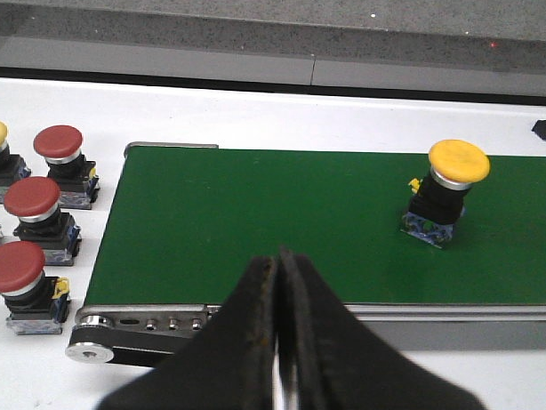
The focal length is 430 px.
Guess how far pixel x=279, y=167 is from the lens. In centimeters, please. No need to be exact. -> 37
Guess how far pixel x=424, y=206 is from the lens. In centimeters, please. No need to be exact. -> 31
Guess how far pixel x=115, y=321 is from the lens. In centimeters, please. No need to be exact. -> 28
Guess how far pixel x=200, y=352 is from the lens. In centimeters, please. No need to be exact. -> 7
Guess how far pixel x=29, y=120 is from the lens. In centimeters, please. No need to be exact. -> 48
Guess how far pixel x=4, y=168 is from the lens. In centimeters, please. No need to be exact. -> 38
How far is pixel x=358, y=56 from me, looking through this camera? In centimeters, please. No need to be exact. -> 52
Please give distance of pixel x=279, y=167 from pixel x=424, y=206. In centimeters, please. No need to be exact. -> 12
